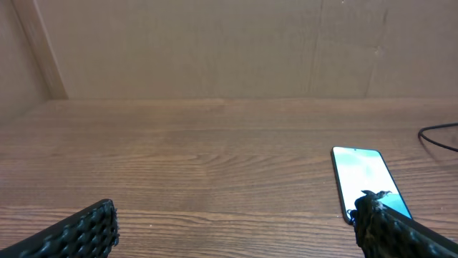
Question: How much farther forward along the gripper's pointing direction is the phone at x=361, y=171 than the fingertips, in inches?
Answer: ~8.4 inches

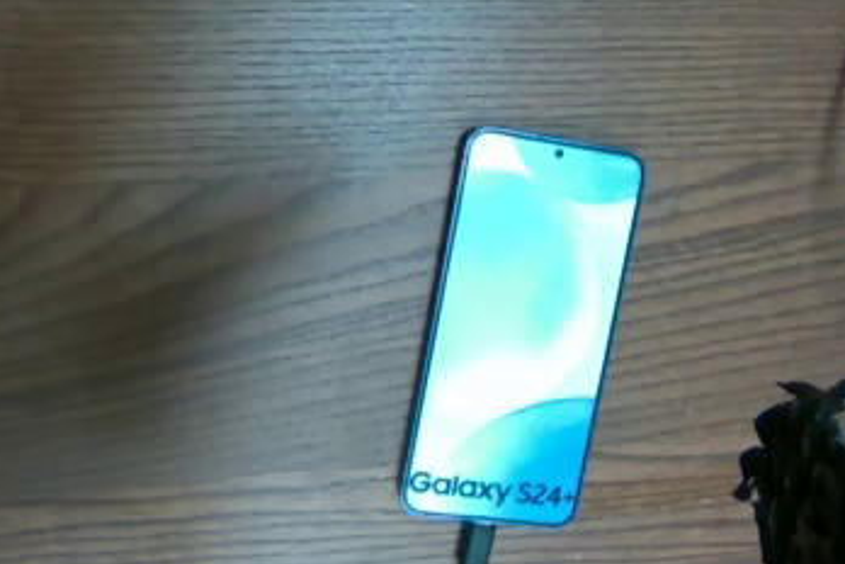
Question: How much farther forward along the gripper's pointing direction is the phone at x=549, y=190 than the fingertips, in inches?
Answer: ~8.1 inches

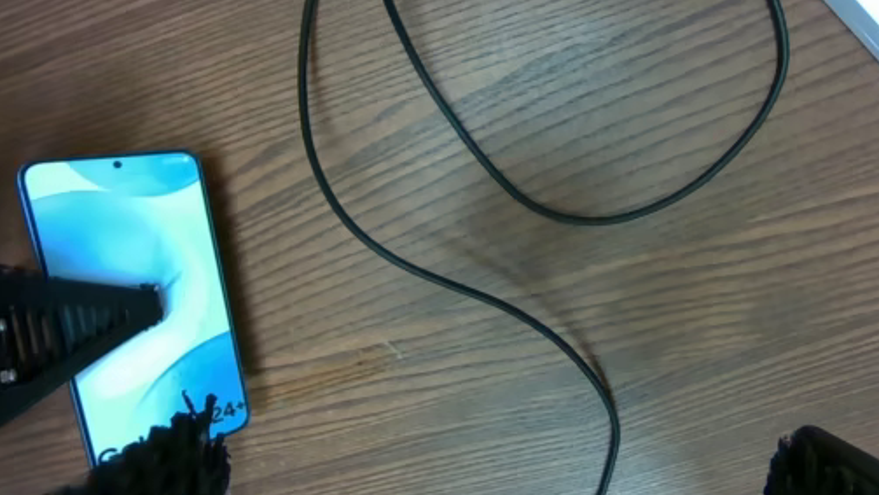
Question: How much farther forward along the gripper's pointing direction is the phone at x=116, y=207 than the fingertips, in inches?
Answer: ~8.5 inches

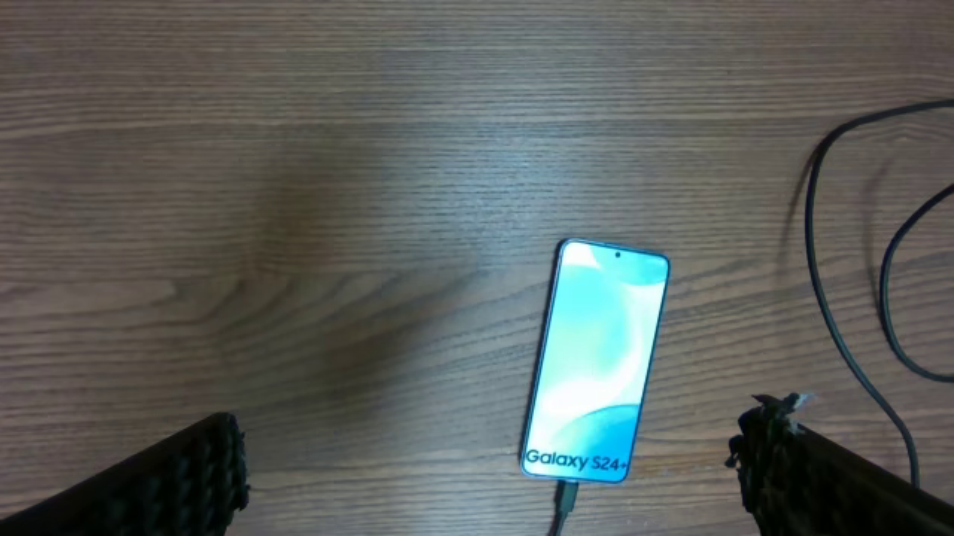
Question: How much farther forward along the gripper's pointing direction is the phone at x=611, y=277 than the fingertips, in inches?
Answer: ~8.1 inches

